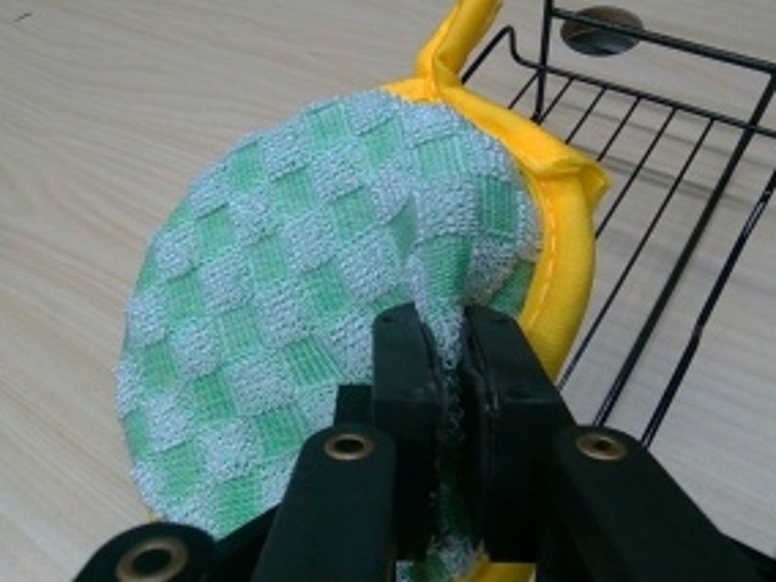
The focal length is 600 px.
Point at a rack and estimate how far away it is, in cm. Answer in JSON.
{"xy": [668, 206], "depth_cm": 29.7}
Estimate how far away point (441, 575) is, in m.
0.093
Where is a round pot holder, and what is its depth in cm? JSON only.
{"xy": [411, 198], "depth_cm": 11.5}
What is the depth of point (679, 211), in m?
0.294
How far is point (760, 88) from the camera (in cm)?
32.4
